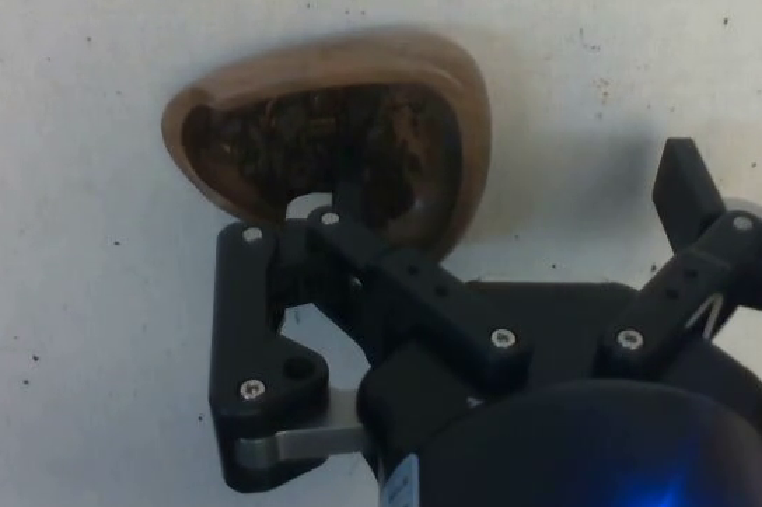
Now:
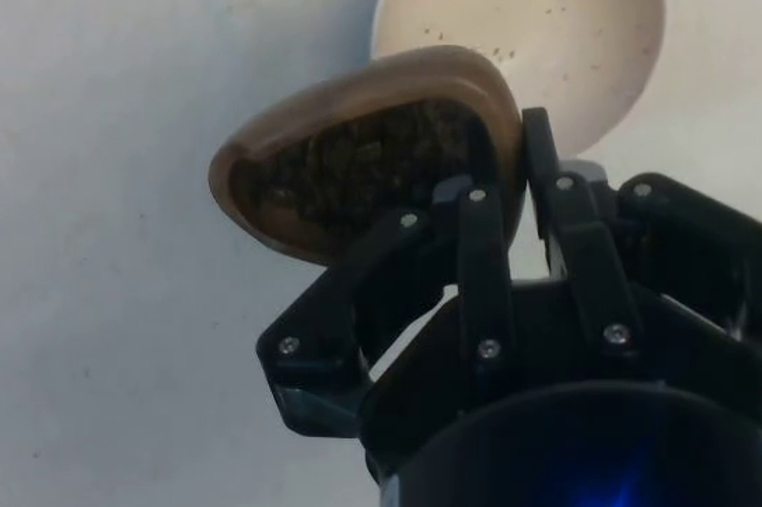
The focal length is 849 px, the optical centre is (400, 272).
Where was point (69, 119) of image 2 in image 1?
out of view
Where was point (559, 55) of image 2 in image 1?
out of view
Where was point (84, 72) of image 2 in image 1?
out of view
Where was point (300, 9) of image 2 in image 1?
out of view
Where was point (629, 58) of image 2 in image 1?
out of view
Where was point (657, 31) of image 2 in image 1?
out of view
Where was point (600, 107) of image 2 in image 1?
out of view
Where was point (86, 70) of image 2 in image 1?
out of view
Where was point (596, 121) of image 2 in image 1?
out of view
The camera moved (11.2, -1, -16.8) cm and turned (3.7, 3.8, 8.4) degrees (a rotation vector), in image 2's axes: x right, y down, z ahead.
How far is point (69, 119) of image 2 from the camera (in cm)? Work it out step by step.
Match in image 1: out of view, so can't triangulate
Depth ≈ 39.2 cm
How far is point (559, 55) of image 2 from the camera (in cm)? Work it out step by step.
Match in image 1: out of view, so can't triangulate
Depth ≈ 38.6 cm
